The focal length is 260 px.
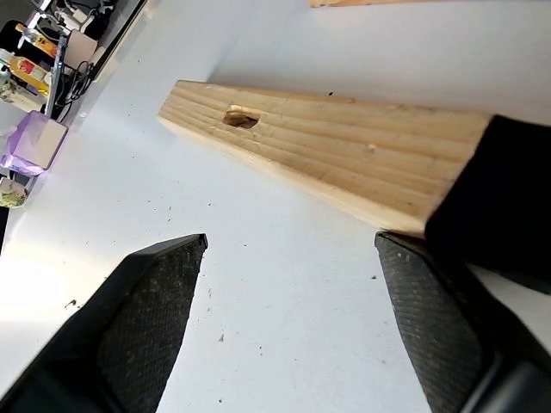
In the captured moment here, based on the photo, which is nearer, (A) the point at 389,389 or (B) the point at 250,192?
(A) the point at 389,389

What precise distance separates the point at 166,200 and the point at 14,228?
0.458 meters

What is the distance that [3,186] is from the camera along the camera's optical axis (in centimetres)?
45.7

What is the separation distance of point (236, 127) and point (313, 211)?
69mm

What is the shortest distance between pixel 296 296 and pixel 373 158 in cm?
6.3

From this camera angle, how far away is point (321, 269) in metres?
0.109

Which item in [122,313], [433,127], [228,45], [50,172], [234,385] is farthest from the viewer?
[50,172]

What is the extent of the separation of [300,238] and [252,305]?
0.127ft

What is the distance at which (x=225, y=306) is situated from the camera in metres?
0.131

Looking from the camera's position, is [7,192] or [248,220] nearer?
[248,220]

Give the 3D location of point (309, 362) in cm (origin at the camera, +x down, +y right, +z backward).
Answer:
(5.3, 1.0, -9.9)

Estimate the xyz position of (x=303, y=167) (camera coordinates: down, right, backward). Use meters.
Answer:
(-0.023, 0.009, -0.106)

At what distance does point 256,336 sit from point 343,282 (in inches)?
1.83

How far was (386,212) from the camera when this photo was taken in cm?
8.2

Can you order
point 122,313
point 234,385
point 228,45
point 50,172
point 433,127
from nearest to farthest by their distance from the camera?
point 122,313 → point 433,127 → point 234,385 → point 228,45 → point 50,172

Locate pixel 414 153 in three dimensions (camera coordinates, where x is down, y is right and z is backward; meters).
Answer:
(-0.021, 0.041, -0.081)

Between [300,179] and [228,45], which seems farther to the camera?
[228,45]

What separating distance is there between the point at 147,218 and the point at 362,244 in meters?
0.166

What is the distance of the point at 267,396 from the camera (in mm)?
103

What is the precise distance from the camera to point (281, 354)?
0.349 feet

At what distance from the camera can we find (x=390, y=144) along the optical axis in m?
0.086

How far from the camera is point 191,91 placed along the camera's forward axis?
197 mm

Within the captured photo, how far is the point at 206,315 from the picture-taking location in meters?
0.136
